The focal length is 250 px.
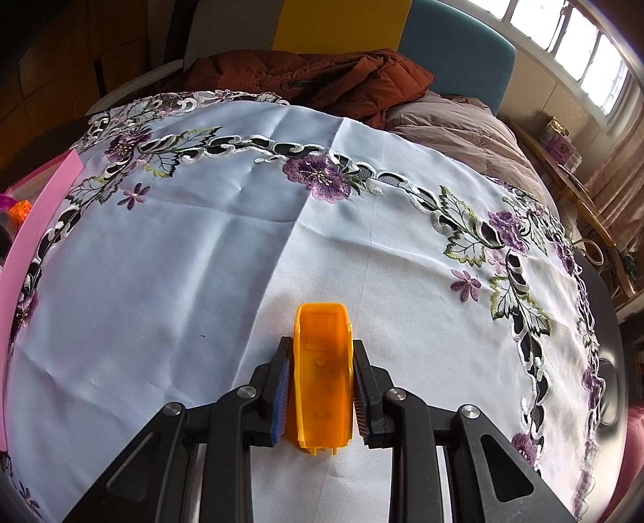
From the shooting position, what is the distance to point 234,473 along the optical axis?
0.044 meters

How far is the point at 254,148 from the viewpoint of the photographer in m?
0.191

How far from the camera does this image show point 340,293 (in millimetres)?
140

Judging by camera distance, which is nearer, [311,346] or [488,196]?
[311,346]

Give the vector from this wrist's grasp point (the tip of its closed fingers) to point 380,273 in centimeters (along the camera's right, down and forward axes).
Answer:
(3.6, -4.1, 2.2)

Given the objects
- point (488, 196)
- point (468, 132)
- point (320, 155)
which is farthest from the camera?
point (468, 132)

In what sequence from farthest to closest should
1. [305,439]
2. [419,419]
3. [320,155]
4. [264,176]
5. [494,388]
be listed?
[320,155], [264,176], [494,388], [305,439], [419,419]

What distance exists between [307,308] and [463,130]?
444 millimetres

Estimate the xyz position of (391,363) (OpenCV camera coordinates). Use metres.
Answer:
(0.038, 0.044, 0.125)

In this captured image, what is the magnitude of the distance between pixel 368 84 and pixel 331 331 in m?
0.489

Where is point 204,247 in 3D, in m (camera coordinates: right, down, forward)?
(-0.070, -0.020, 0.137)

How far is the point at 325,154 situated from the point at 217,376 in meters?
0.194

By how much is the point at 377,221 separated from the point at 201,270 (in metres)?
0.123

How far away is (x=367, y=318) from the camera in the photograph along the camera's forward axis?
136mm

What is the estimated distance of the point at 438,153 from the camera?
255 millimetres

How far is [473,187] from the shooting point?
23.1 cm

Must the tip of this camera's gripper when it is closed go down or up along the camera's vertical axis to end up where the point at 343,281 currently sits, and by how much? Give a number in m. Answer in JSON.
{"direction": "up", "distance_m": 0.036}

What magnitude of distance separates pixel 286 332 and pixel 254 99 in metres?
0.319

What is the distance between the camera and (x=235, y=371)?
0.108 meters

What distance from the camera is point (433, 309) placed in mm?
146

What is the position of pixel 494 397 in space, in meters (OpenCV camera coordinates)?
(0.116, 0.078, 0.122)

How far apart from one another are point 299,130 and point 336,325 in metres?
0.205

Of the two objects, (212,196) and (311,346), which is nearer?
(311,346)

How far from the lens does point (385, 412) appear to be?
0.245 ft

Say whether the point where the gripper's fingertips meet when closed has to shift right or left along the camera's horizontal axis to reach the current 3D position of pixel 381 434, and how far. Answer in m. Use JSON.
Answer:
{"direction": "right", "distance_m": 0.018}

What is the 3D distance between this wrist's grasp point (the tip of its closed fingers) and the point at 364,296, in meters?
0.039

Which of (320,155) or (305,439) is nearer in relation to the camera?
(305,439)
